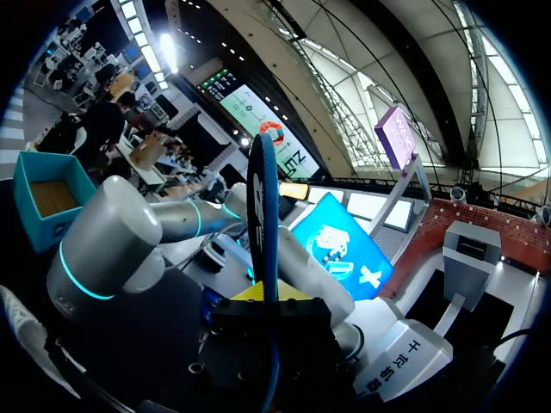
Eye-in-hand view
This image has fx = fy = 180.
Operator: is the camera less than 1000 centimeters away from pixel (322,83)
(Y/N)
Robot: Y
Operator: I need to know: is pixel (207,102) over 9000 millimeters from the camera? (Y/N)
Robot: N
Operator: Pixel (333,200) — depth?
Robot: Approximately 141 centimeters
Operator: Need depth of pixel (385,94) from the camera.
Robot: Approximately 380 centimeters
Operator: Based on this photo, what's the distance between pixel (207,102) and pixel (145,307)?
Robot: Approximately 742 centimeters
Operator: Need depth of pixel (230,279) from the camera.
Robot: Approximately 342 centimeters
